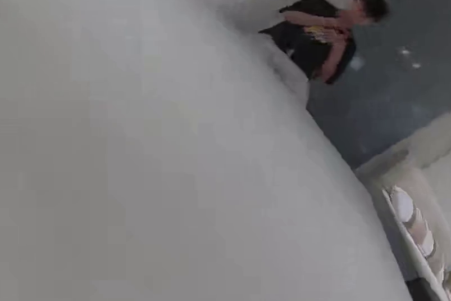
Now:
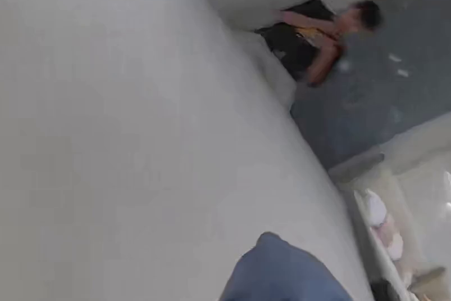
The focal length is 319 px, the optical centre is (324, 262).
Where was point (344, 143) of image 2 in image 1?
[367, 140]
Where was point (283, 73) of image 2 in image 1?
[296, 71]
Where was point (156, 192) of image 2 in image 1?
[168, 186]
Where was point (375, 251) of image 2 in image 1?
[408, 249]
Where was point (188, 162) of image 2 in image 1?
[203, 158]
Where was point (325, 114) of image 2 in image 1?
[344, 115]
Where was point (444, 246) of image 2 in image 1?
out of view
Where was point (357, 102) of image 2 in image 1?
[375, 99]
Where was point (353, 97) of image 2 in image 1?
[370, 95]
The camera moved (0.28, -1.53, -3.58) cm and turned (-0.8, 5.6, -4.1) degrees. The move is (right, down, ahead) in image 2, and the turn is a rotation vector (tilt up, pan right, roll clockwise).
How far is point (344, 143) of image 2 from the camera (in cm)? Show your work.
In image 1: (367, 140)
Lens distortion: too large to triangulate
Depth ≈ 316.4 cm
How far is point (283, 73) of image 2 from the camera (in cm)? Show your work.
In image 1: (296, 71)
Lens distortion: too large to triangulate
Depth ≈ 143.3 cm
